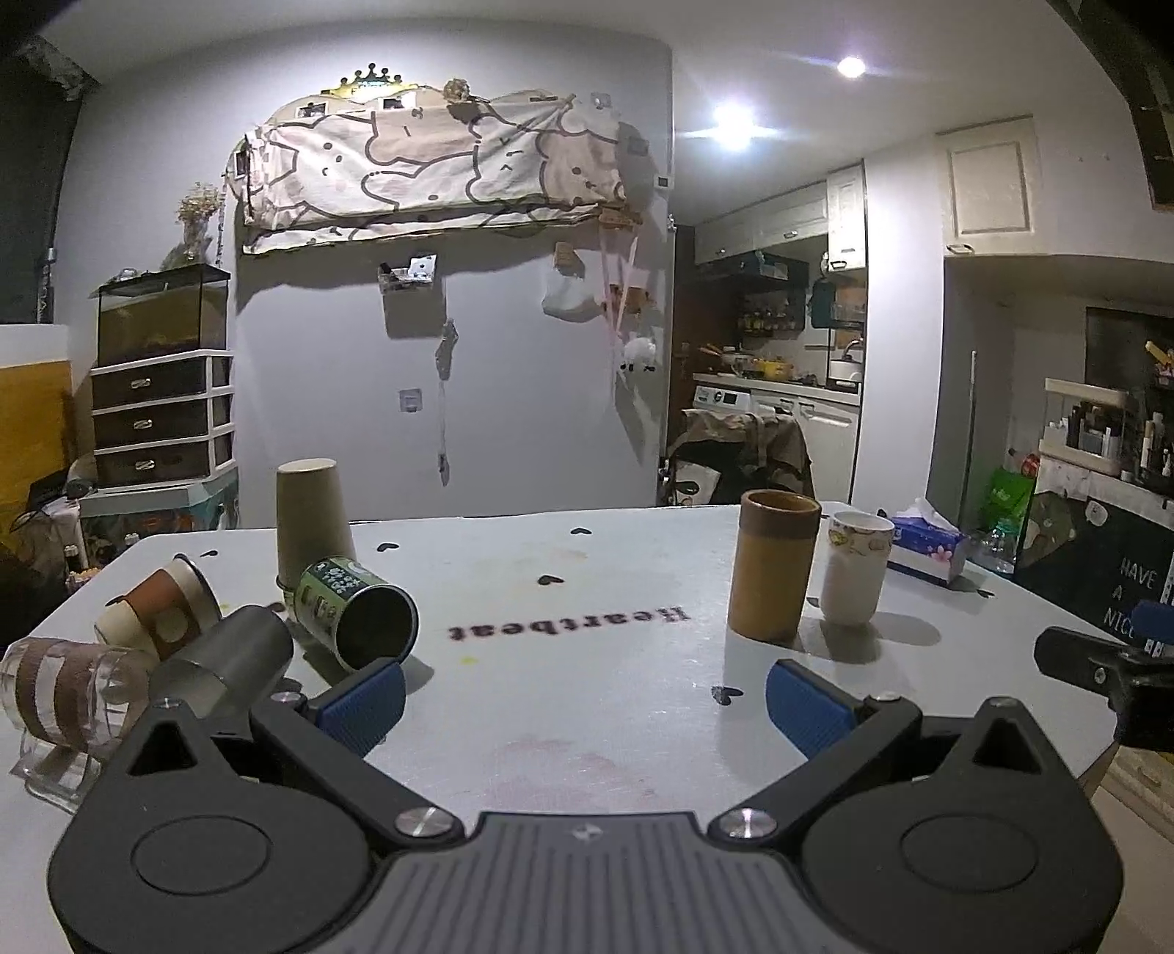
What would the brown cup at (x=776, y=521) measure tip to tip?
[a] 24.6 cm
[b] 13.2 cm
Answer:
b
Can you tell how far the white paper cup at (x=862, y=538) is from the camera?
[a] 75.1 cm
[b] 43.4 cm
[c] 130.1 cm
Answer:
b
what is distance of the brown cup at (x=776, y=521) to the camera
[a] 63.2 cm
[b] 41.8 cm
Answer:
b
